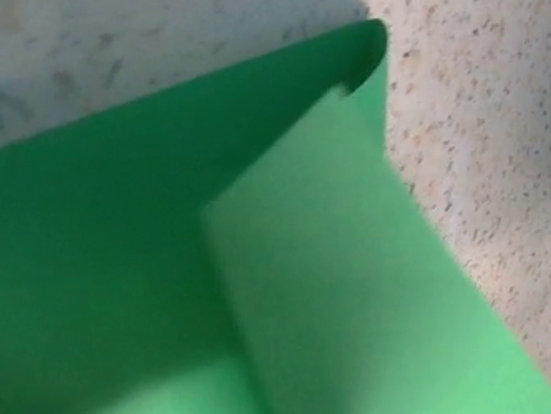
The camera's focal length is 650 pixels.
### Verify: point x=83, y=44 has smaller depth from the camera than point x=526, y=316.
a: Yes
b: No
a: Yes

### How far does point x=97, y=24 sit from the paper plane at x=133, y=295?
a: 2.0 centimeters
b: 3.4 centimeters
b: 3.4 centimeters

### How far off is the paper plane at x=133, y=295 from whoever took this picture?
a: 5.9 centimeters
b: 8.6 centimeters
b: 8.6 centimeters

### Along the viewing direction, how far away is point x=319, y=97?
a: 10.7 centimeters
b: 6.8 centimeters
a: 10.7 centimeters

